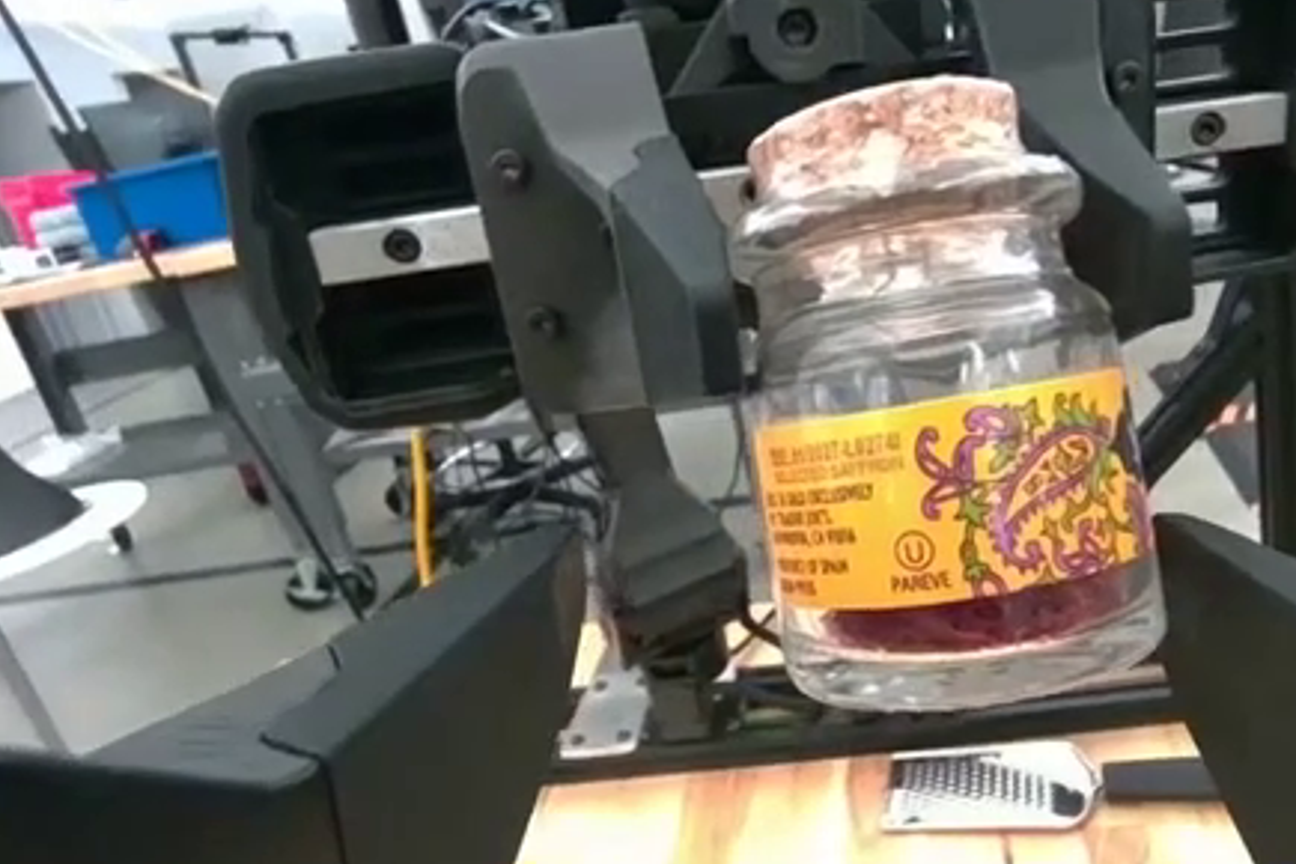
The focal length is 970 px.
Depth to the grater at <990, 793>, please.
52.5 centimetres

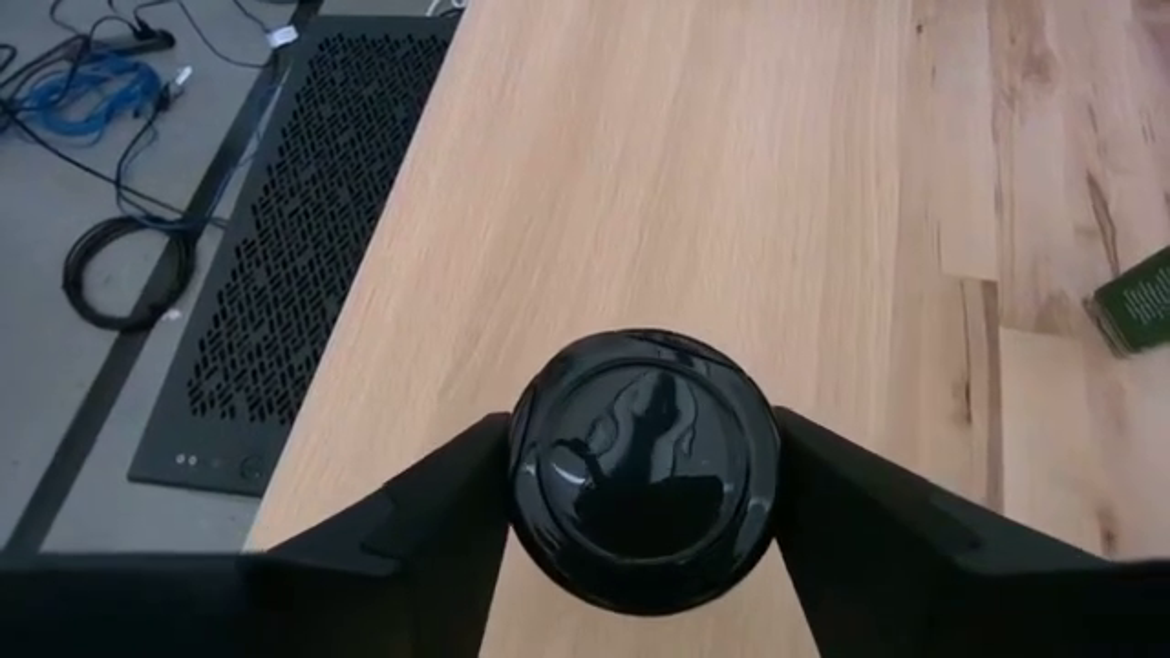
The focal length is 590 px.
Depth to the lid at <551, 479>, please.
8.7 centimetres

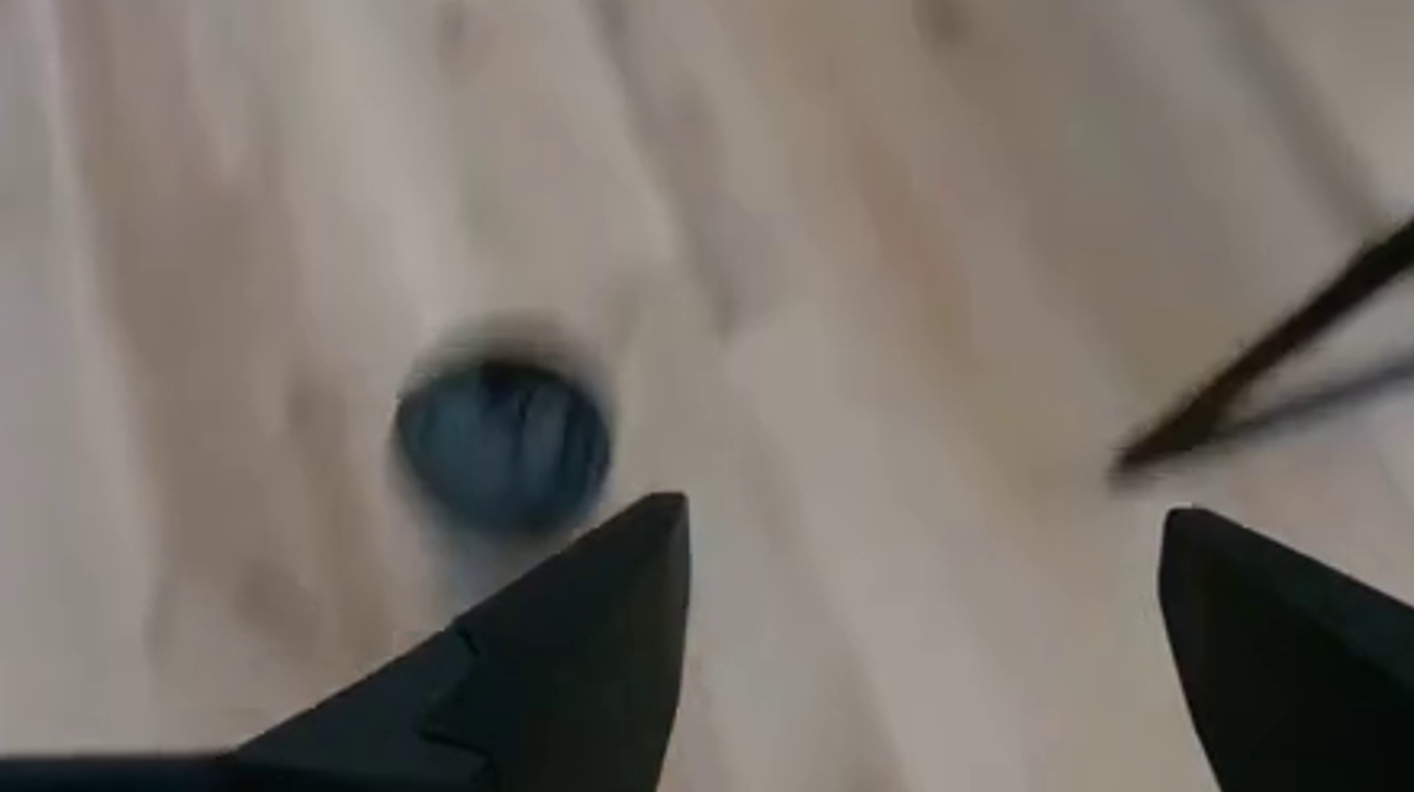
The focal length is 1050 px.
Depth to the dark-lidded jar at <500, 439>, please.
21.0 centimetres

